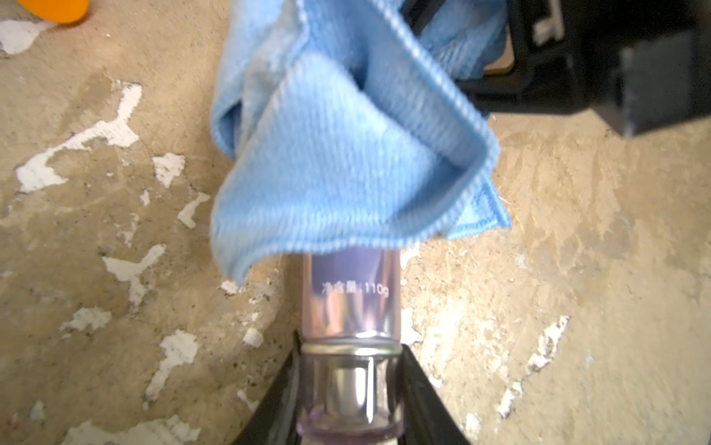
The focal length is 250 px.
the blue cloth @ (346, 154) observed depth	6 cm
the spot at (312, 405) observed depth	7 cm
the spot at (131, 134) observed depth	12 cm
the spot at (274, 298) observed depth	11 cm
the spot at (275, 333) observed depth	10 cm
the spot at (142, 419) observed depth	9 cm
